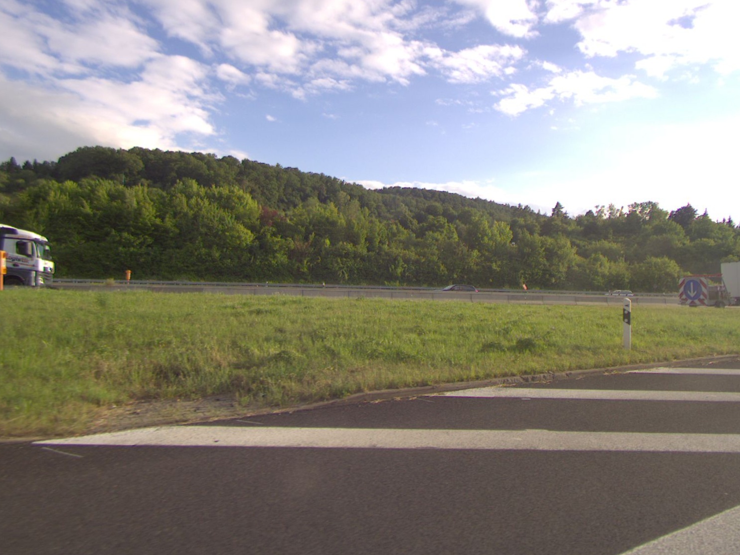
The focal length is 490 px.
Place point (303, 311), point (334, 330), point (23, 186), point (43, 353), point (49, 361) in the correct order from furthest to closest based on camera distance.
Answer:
1. point (23, 186)
2. point (303, 311)
3. point (334, 330)
4. point (43, 353)
5. point (49, 361)

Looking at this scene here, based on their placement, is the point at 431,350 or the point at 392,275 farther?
the point at 392,275

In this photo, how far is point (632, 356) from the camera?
28.8 ft

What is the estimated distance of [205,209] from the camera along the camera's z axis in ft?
220

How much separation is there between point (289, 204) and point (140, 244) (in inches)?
862

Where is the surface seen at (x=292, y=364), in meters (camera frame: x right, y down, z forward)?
(-1.06, 1.16, 6.71)

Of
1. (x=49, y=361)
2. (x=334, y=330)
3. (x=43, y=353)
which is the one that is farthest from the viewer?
(x=334, y=330)

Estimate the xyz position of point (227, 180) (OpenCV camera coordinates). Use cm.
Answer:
(-2218, -1443, 7561)

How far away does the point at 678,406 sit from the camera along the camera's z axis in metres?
5.80

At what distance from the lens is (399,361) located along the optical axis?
7.14m

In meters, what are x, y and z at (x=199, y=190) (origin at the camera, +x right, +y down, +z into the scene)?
(-25.02, -12.34, 71.34)

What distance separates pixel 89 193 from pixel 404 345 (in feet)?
226

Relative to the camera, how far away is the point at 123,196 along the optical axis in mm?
65216

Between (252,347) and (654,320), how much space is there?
448 inches

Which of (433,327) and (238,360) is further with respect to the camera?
(433,327)

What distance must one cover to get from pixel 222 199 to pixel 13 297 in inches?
2536

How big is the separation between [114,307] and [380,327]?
18.6 ft

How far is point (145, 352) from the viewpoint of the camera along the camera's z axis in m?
7.32

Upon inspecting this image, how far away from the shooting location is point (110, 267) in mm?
61244

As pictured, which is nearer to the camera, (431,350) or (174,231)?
(431,350)

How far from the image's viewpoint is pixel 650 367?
8.21 metres

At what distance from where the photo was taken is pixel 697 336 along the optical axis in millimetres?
11264

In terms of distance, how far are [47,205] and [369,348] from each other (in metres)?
68.6
